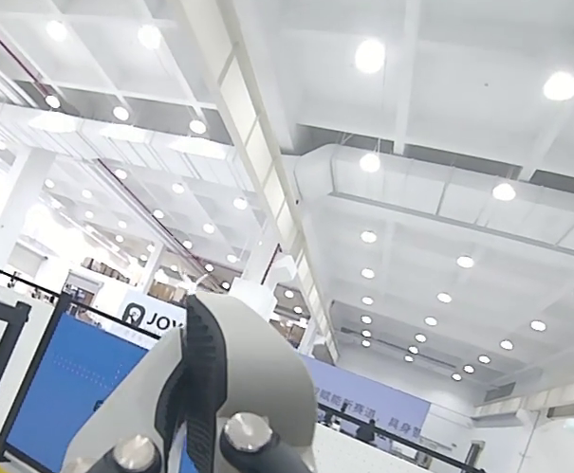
### The surface at (98, 382) or the surface at (184, 263): which one is nearer the camera?
surface at (98, 382)

### distance from camera to the surface at (216, 343) (centimetres)? Just the number.
10

### Need to know if the surface at (25, 357) is further from the camera than the surface at (303, 470).
Yes

### Could you estimate how much farther the surface at (31, 363) is from the camera than the surface at (241, 423) (centimetres)? Just the number.
247

### Could you work out the distance between the surface at (31, 363) and the surface at (241, 423) (centimetres)? Just the number.
302

### How much distance lies between the surface at (25, 357) and the surface at (303, 470), point to point (centimetres)? Just the number.
311

